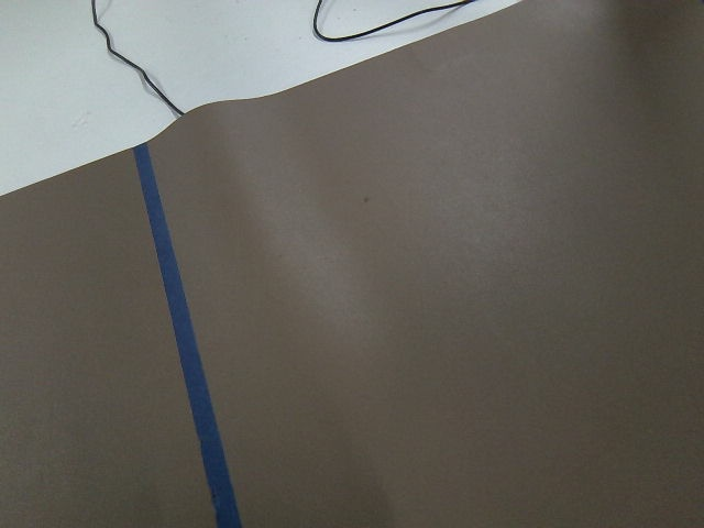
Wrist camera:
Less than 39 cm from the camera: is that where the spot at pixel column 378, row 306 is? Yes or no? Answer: Yes
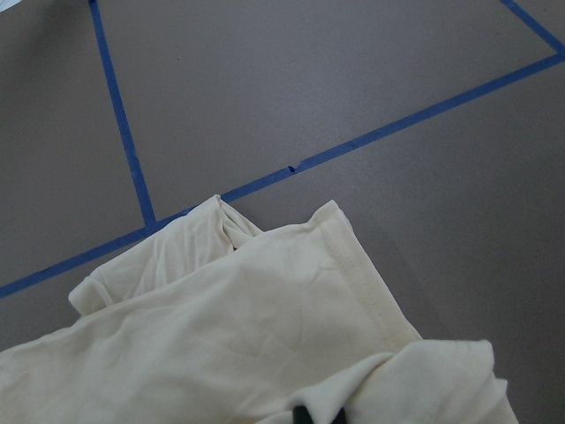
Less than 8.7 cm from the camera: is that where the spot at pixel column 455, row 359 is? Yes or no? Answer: No
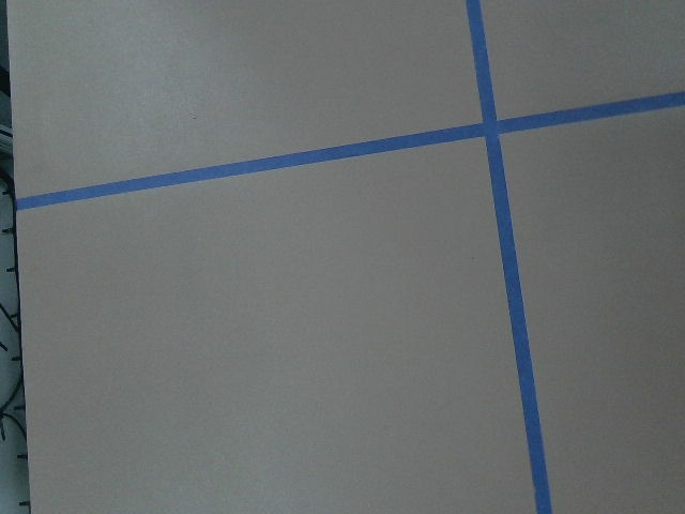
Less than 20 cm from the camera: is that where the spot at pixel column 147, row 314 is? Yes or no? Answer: No
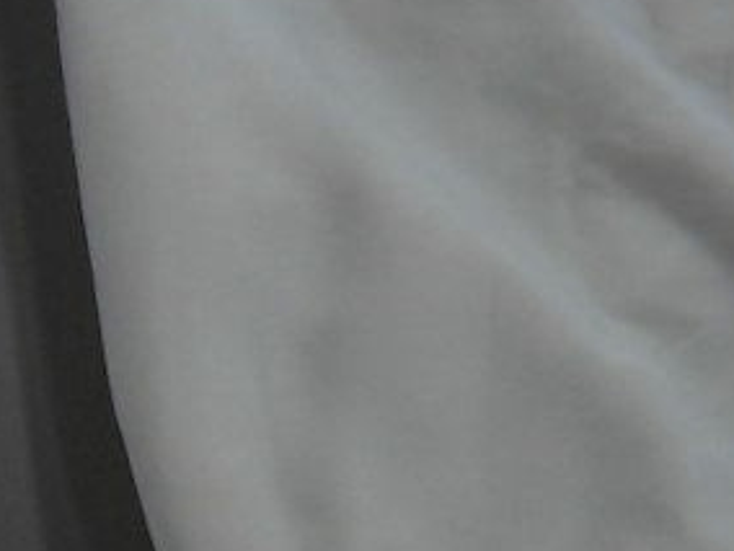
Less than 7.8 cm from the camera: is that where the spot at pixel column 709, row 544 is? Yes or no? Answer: No
